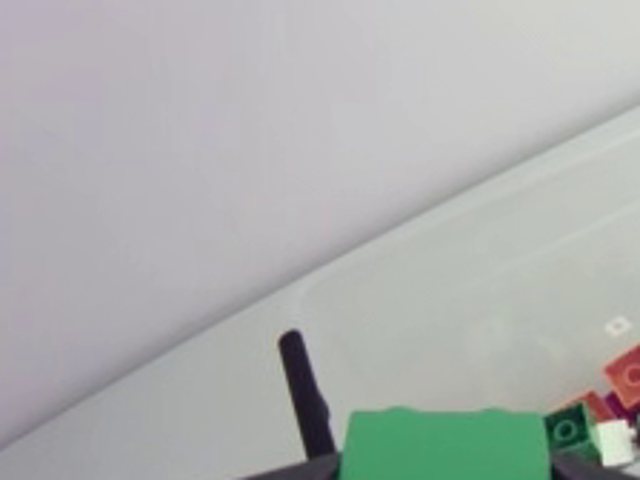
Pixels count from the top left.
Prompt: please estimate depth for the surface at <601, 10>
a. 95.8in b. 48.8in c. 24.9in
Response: c

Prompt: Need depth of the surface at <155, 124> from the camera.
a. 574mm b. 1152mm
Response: a

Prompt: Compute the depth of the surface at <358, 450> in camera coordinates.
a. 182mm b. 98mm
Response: b

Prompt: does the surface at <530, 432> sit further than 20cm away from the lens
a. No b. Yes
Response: a

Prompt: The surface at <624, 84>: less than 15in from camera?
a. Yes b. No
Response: b

